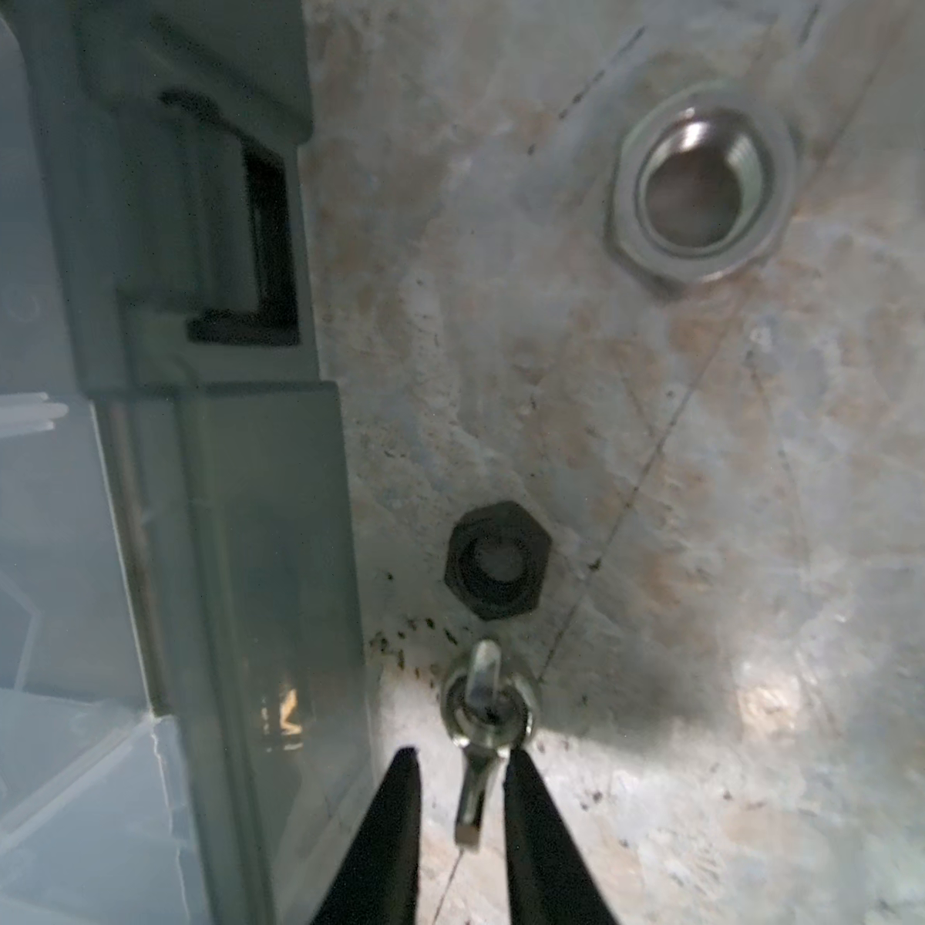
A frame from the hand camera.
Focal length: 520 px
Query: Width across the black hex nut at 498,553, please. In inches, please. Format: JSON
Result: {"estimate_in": 0.7}
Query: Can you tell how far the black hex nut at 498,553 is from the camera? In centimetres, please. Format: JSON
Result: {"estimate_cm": 9.8}
